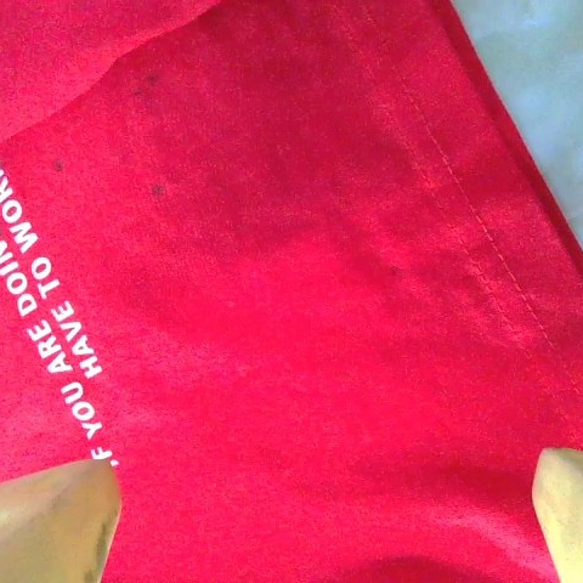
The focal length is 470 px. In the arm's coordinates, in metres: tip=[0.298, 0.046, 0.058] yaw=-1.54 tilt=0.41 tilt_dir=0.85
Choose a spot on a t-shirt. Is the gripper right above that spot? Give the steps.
T-shirt: pixel (282, 279)
Going straight down, the gripper lands at: (372, 394)
Error right in the image: about -0.026 m
Error up in the image: about 0.033 m
Image right, in the arm's axes = (cos(yaw), sin(yaw)) = (cos(-1.54), sin(-1.54)) = (0.031, -1.000)
Image up, in the arm's axes = (-sin(yaw), cos(yaw)) = (1.000, 0.031)
Move = error right * image right + error up * image up = -0.026 * (0.031, -1.000) + 0.033 * (1.000, 0.031) = (0.032, 0.027) m
Target = tip + move = (0.298, 0.046) + (0.032, 0.027) = (0.330, 0.073) m
Distance to move = sqrt(0.032^2 + 0.027^2) = 0.042 m
Lined up (within 0.02 m)? 0.042 >= 0.02, so no
